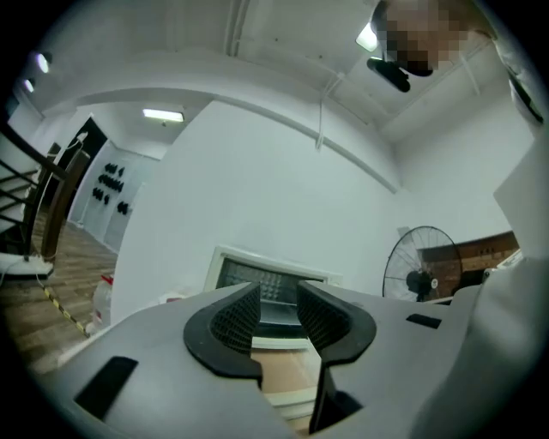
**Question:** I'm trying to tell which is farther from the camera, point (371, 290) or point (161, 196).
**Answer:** Point (371, 290), I'd say.

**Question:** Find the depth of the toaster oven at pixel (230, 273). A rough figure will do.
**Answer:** Estimated at 0.32 metres.

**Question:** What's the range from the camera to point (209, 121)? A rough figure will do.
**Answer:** Maybe 0.77 metres.

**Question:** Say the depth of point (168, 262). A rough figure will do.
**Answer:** 0.52 metres, roughly.

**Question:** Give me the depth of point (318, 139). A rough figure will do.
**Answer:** About 1.02 metres.

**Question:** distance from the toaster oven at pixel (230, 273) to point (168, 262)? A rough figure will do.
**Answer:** Estimated: 0.47 metres.

